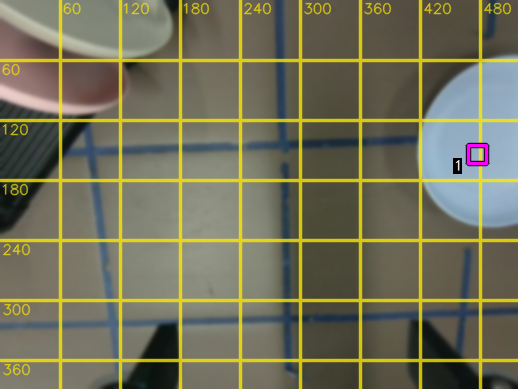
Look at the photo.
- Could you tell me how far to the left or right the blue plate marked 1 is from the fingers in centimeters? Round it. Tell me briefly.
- Roughly 25cm right for the blue plate marked 1.
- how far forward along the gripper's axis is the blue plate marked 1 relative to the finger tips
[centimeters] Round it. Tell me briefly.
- Estimated 32cm.
